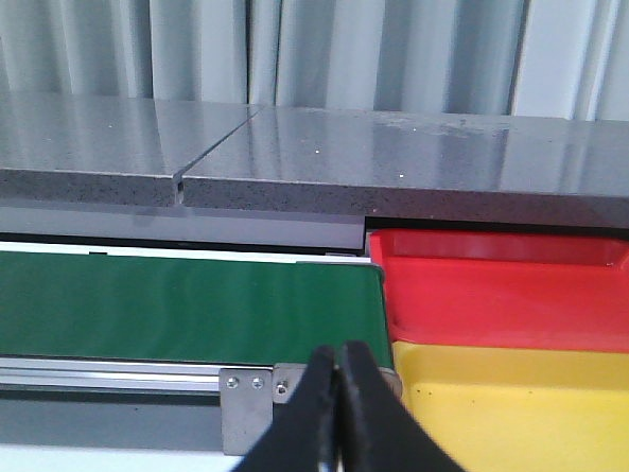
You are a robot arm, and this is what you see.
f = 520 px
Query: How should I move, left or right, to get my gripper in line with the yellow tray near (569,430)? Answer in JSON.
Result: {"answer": "right"}
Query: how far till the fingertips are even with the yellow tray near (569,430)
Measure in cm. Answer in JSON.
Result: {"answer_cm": 21.0}
